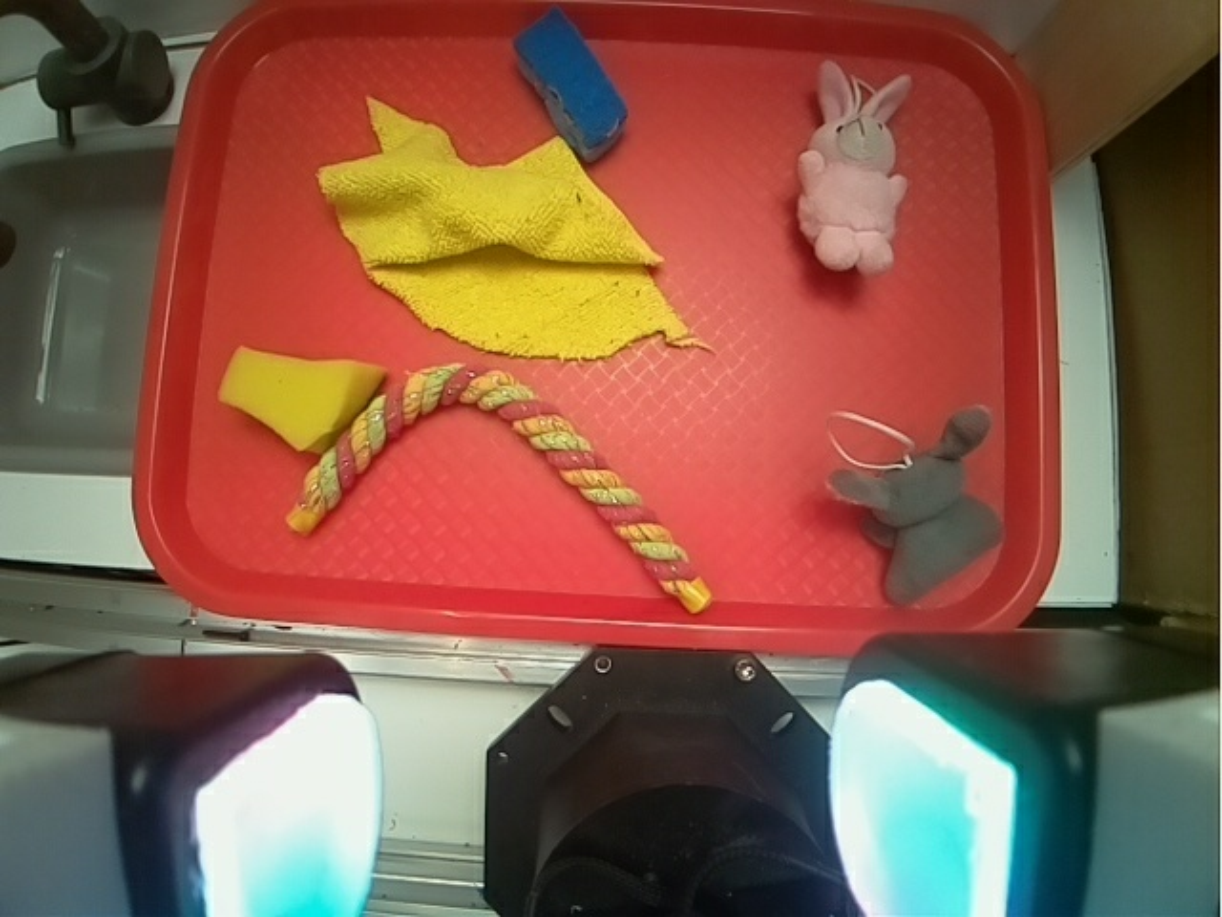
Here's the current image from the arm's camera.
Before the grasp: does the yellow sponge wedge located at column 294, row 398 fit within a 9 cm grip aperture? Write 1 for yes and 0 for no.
1
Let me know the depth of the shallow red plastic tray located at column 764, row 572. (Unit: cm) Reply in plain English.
27.9 cm or so.
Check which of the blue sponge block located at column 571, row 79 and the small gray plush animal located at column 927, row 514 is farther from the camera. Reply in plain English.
The blue sponge block is further away.
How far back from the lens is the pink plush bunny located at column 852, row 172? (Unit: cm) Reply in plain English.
The depth is 25.8 cm.
